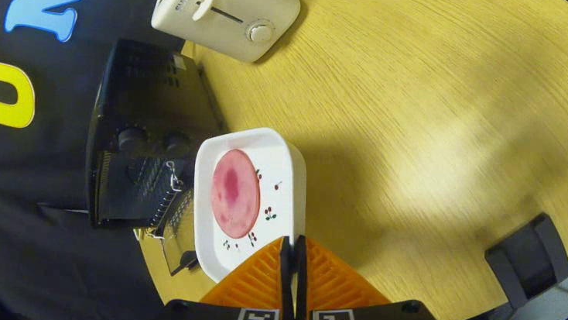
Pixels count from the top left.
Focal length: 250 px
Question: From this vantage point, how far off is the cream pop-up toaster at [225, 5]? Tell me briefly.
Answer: Roughly 20.9 cm.

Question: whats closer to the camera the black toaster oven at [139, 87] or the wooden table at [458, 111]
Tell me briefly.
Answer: Looks like the wooden table.

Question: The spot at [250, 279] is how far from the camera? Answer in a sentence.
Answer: It's 10.3 cm away.

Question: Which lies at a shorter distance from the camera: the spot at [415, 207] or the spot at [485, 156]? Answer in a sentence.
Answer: The spot at [485, 156] is in front.

